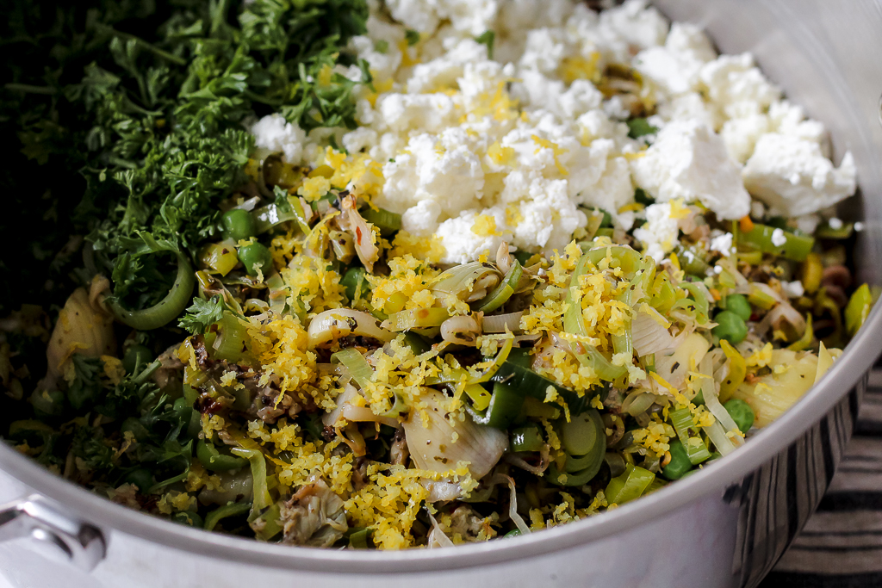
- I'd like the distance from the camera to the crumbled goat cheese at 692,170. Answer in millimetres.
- 264 mm or so.
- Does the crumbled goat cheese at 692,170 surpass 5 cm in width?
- No
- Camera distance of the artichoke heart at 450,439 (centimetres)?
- I'd estimate 21.3 cm.
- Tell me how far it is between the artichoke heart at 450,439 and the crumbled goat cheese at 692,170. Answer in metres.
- About 0.117 m.
